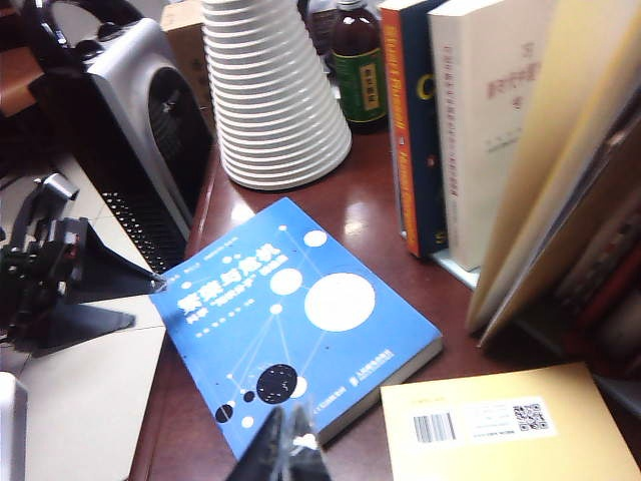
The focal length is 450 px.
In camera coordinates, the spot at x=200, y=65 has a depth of 36.3 in.
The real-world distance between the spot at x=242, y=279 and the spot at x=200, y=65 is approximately 25.5 in.
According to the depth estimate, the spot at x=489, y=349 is 13.7 in from the camera.
